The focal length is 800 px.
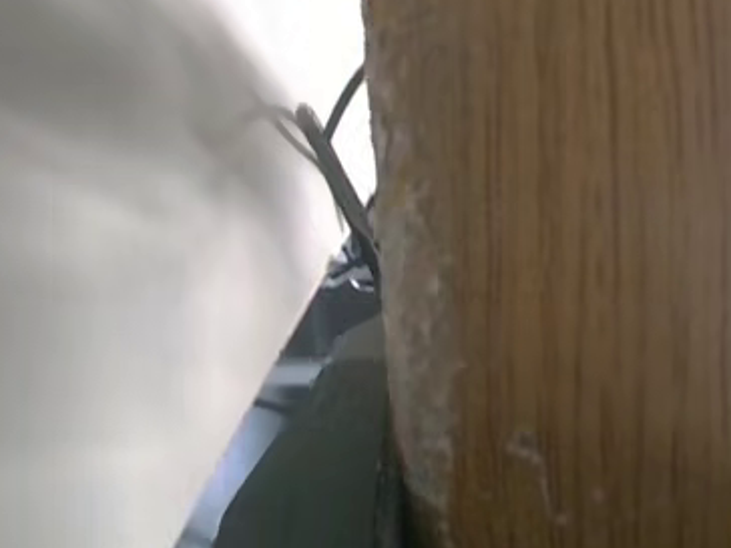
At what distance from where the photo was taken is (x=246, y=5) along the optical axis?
272mm

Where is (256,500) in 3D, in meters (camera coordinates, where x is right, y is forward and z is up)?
(-0.008, 0.062, -0.018)

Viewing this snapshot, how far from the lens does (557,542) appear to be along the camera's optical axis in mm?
59

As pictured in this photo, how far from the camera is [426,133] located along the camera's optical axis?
0.194 ft

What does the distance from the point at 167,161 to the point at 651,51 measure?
177 millimetres

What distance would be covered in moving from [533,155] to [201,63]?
0.198 metres

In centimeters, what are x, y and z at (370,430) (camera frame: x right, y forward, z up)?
(0.1, 6.7, -1.3)

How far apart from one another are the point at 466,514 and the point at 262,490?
0.016 meters

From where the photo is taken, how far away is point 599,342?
0.057m

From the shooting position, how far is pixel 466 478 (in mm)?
60

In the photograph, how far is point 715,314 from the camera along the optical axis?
5.6 centimetres

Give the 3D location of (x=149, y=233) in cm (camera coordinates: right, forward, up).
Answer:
(-5.4, 20.6, 1.0)

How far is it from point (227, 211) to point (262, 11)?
0.081m

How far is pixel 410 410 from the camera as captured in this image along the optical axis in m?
0.061

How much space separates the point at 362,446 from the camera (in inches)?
2.58

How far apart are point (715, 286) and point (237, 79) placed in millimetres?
229

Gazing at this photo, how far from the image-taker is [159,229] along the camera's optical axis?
0.212m

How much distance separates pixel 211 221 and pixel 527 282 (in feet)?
0.644
